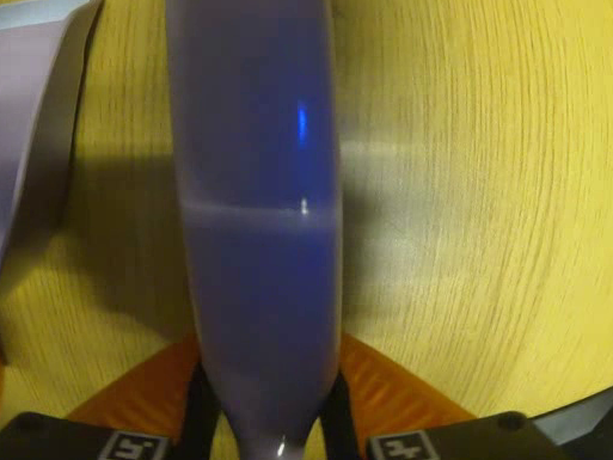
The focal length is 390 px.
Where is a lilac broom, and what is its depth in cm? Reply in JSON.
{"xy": [255, 146], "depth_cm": 7.7}
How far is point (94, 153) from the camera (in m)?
0.137
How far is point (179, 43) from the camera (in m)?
0.079
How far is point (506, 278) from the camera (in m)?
0.144
